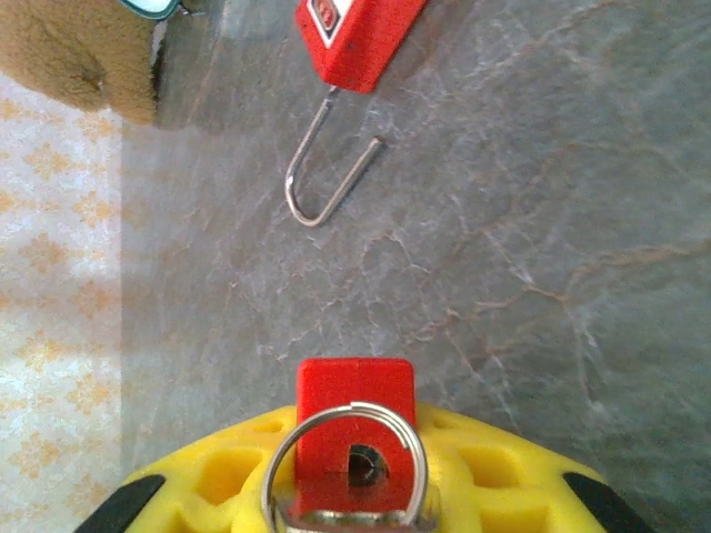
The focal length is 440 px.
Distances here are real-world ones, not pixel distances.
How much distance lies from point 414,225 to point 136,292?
481 mm

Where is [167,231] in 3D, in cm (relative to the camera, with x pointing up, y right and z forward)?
(2.9, -17.7, 39.8)

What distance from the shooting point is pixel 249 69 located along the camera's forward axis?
246mm

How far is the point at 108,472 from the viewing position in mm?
635

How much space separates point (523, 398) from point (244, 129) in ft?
0.69

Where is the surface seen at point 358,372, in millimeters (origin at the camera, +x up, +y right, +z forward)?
(-20, 0, 77)

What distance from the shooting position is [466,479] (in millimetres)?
63

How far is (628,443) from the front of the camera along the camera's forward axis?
8.4 cm

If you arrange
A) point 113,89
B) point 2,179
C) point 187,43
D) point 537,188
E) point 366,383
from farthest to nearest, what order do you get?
1. point 2,179
2. point 113,89
3. point 187,43
4. point 537,188
5. point 366,383

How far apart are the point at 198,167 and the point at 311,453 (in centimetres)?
29.4

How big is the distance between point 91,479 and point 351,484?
2.403 feet

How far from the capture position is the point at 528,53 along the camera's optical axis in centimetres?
10.4

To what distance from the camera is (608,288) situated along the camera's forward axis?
0.09 meters

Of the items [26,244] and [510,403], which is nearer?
[510,403]

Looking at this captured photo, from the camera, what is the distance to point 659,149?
0.08 meters

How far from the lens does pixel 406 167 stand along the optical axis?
5.42 inches
